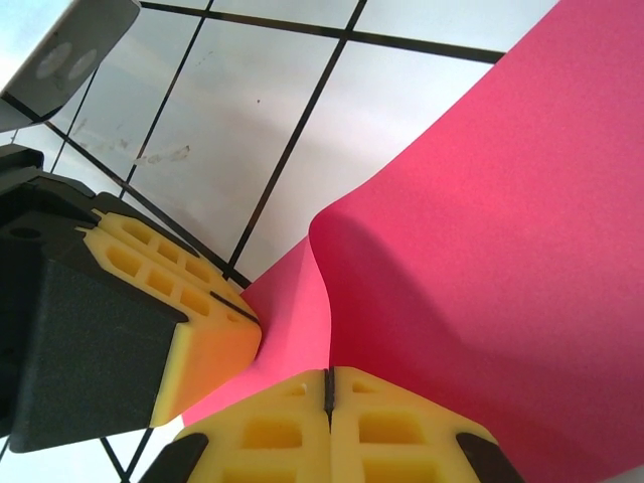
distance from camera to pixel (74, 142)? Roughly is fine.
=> 264mm
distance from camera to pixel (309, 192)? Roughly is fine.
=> 142mm
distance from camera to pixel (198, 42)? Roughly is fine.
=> 203mm
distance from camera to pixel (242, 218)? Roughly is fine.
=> 159mm
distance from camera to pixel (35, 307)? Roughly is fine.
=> 93mm
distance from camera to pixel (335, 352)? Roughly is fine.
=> 121mm
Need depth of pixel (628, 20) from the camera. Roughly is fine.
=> 97mm
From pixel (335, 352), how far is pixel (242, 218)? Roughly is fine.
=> 68mm
